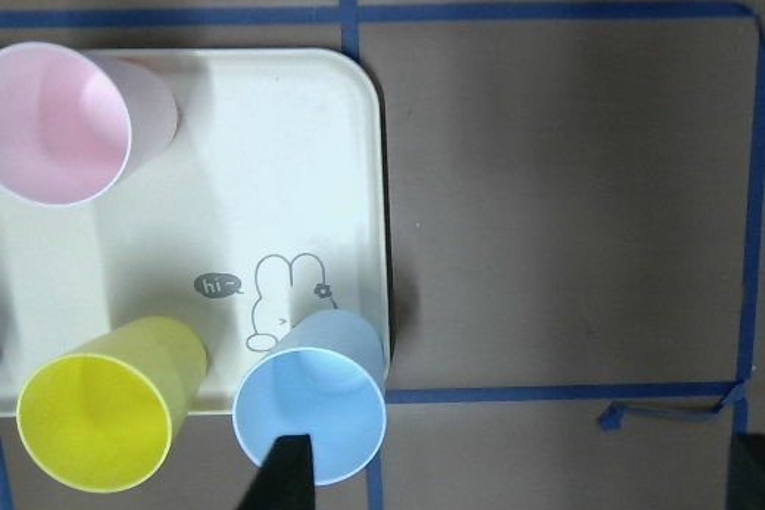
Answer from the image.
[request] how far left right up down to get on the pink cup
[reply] Approximately 230 millimeters to the left and 79 millimeters up.
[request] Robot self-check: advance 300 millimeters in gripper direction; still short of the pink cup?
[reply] no
